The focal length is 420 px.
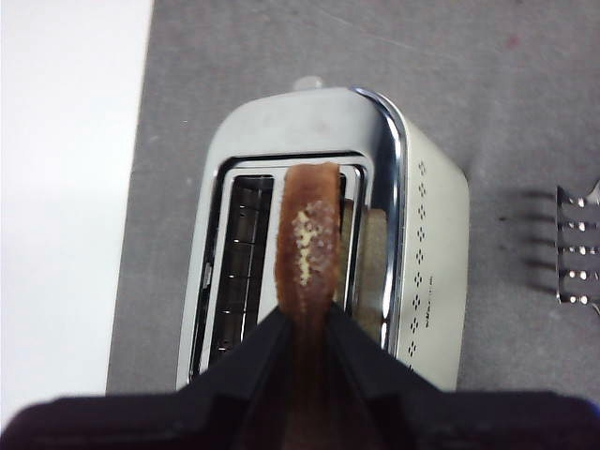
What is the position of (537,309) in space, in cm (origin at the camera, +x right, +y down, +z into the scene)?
(18.6, 6.8, 34.5)

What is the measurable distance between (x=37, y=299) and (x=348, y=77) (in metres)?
0.485

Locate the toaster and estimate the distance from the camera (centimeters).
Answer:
(427,244), 26.5 centimeters

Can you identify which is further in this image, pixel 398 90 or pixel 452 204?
pixel 398 90

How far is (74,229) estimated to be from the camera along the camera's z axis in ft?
1.959

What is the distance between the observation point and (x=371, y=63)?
456mm

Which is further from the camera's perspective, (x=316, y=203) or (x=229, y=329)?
(x=229, y=329)

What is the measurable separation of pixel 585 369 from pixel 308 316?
1.020 ft

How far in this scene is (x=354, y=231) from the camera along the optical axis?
240mm

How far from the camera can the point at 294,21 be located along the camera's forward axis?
1.703ft

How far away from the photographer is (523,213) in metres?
0.358

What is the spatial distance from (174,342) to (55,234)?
21.7cm

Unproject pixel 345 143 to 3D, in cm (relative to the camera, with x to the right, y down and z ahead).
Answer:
(2.3, -4.8, 25.2)

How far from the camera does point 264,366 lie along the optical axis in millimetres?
90

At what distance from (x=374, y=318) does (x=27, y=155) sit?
524mm

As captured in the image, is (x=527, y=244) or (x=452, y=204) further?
(x=527, y=244)

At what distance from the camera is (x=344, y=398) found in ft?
0.313

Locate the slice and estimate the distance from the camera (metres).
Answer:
(307, 244), 0.111 metres

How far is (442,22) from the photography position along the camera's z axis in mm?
418
